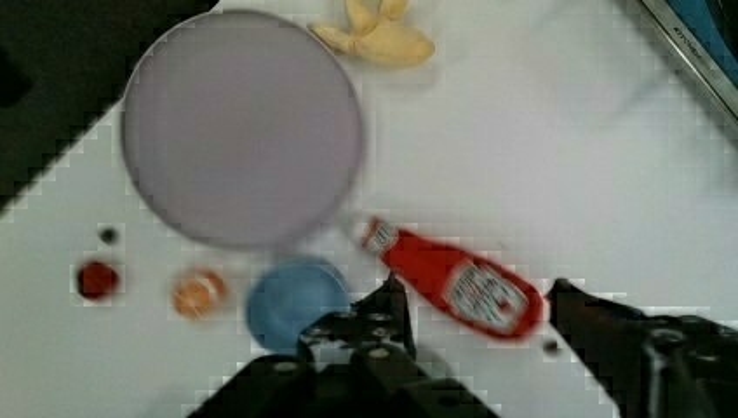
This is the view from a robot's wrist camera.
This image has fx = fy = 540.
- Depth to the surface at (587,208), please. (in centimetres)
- 57.7 cm, roughly.
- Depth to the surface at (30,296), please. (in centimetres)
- 55.3 cm, roughly.
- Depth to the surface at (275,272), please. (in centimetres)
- 55.7 cm, roughly.
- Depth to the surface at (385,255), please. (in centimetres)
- 55.2 cm, roughly.
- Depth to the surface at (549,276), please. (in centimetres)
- 57.1 cm, roughly.
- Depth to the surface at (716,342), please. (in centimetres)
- 11.7 cm, roughly.
